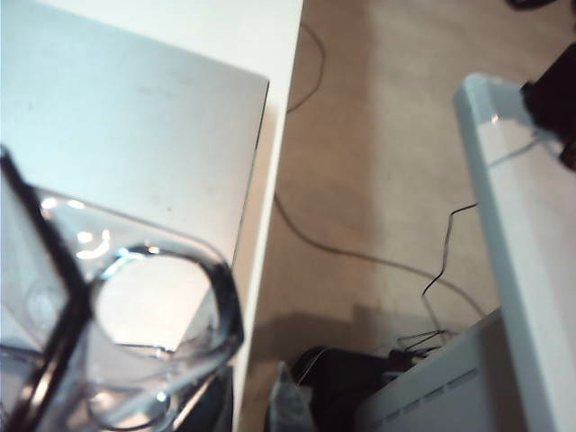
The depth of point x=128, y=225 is 181 mm.
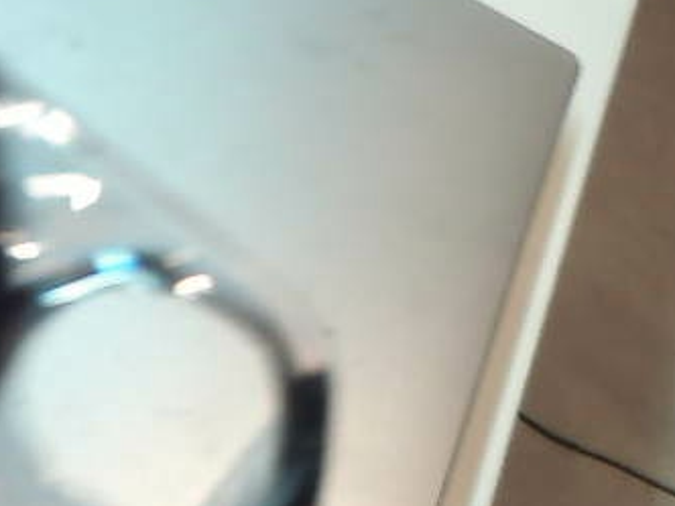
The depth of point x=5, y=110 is 198 mm.
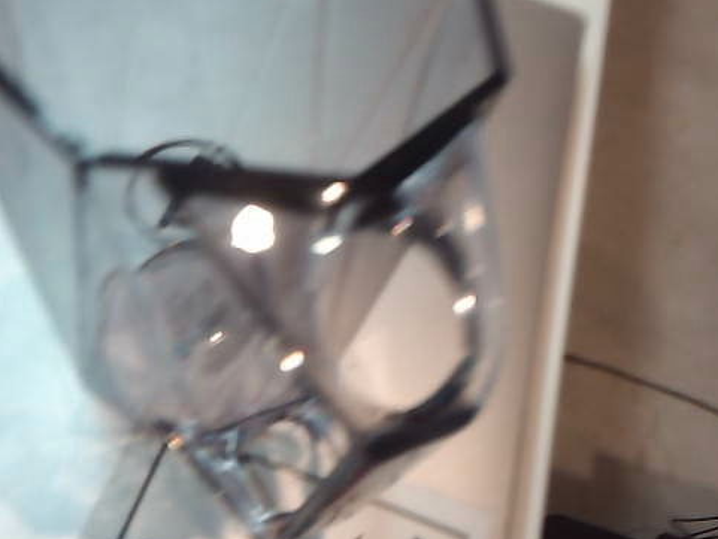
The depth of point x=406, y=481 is 170 mm.
